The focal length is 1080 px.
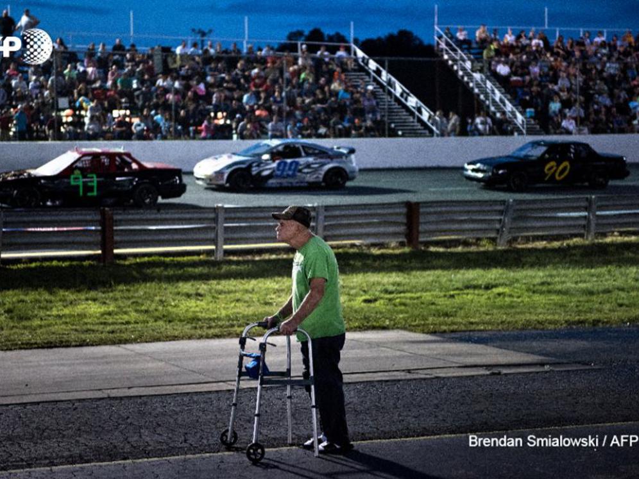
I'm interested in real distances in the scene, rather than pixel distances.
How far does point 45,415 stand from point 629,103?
35.1 meters

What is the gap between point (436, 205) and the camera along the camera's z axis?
1976 cm

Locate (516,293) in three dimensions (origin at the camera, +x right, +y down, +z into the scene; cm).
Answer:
(287, 78, 1574)

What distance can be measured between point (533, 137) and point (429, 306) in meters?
24.7

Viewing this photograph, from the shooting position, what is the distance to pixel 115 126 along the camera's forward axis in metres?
31.2

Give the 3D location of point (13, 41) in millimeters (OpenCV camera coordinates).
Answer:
(-8602, -5567, 30269)

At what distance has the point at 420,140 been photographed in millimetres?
36413

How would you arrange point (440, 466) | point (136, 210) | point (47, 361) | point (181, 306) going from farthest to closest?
point (136, 210) → point (181, 306) → point (47, 361) → point (440, 466)

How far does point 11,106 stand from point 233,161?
7.05 metres

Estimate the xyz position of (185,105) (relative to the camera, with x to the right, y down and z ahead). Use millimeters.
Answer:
(-3963, -3973, 31991)

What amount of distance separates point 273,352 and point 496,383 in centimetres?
245

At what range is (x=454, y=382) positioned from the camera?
9.63 meters

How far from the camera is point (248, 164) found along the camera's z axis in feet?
90.6

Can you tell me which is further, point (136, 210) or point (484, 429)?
point (136, 210)

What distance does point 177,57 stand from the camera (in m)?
31.7

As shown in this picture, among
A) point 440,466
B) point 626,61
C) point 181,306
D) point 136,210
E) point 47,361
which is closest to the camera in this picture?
point 440,466

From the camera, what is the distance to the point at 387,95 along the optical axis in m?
36.3

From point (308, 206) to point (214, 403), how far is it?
32.6 feet

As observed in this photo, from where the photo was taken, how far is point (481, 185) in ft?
99.2

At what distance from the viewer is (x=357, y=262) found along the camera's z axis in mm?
17992

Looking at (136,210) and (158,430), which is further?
(136,210)

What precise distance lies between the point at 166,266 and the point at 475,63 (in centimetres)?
2297

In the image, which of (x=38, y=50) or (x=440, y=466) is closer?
(x=440, y=466)
